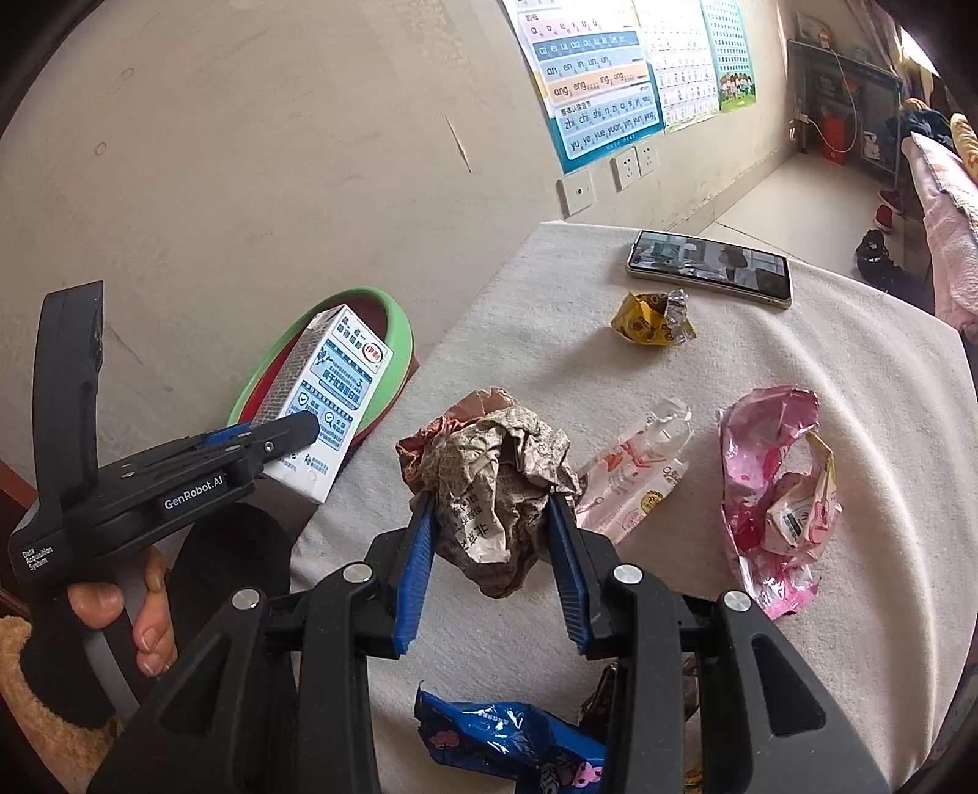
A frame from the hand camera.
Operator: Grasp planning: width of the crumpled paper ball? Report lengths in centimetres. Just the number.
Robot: 5
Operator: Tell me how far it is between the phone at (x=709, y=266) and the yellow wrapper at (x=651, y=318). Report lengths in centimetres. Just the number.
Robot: 11
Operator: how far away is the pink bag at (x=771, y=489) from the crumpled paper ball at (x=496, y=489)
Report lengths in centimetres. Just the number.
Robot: 15
